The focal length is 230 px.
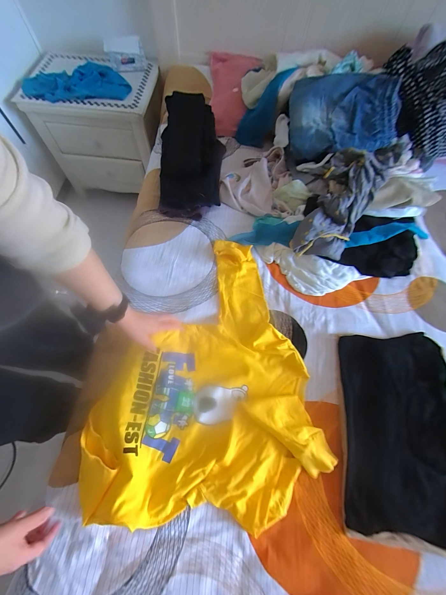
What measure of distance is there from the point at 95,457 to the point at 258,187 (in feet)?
2.858

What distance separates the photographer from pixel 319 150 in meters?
0.749

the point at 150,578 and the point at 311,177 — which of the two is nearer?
the point at 150,578

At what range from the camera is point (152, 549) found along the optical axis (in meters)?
0.432

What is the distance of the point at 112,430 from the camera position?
0.462m

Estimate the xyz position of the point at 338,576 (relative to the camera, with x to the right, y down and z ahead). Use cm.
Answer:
(21.1, 50.8, 42.4)

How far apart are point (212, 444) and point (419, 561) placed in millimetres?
425

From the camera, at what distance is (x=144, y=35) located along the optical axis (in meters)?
0.867

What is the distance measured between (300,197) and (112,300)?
0.632 m

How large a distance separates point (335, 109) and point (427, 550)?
3.627 ft

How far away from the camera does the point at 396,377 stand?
54.4 centimetres

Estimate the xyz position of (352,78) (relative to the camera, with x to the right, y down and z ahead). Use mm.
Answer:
(435, -732, 781)

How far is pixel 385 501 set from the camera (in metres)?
0.465

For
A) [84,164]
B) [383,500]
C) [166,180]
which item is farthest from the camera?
[84,164]

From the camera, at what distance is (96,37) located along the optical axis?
88.3cm

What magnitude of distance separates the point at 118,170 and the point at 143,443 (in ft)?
3.815

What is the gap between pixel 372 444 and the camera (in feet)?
1.675

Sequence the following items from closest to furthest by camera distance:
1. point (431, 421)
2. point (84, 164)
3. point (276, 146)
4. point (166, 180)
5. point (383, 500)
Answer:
point (383, 500)
point (431, 421)
point (166, 180)
point (276, 146)
point (84, 164)

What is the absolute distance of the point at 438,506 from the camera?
452 millimetres

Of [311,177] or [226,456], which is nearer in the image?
[226,456]

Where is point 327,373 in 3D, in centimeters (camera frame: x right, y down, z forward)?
(25.9, 18.9, 57.7)

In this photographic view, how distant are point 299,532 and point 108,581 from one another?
35.7cm

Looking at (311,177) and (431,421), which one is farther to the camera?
(311,177)
